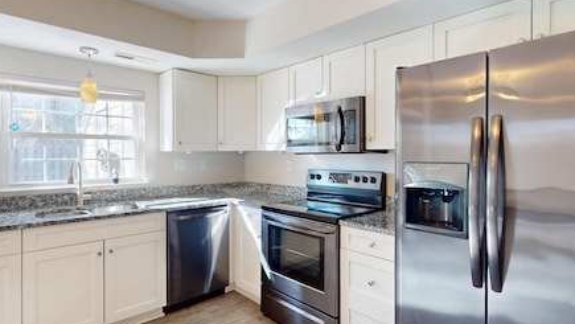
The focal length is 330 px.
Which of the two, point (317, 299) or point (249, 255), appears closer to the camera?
point (317, 299)

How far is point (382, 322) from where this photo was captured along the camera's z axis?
2053mm

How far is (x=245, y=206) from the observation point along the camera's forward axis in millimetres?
3005

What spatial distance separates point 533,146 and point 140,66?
3.03 metres

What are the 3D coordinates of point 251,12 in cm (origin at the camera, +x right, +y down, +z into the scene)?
(-30, -122, 263)

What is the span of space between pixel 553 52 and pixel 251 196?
2805 millimetres

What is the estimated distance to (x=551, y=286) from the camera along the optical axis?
129cm

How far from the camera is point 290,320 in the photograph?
2.54 meters

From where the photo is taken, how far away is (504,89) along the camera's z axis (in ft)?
4.57

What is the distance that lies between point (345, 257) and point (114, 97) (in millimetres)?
2529

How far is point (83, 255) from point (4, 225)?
1.75ft

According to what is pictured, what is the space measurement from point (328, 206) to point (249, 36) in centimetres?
157

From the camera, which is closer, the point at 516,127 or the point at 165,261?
the point at 516,127

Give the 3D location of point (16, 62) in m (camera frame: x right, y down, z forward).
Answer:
(-2.16, -0.79, 2.44)

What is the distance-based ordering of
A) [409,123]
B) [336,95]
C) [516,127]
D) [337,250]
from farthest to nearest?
[336,95]
[337,250]
[409,123]
[516,127]

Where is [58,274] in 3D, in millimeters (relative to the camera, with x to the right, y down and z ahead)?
(-1589, 777, 2161)

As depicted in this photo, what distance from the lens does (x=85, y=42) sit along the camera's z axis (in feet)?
7.66

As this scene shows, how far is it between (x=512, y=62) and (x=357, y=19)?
958 mm

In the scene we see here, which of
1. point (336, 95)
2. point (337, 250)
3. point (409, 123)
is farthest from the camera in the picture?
point (336, 95)

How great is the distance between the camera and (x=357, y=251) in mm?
2153

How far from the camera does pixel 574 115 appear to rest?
4.08 feet

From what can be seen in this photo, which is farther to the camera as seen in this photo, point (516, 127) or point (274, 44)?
point (274, 44)

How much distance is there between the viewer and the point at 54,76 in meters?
2.64
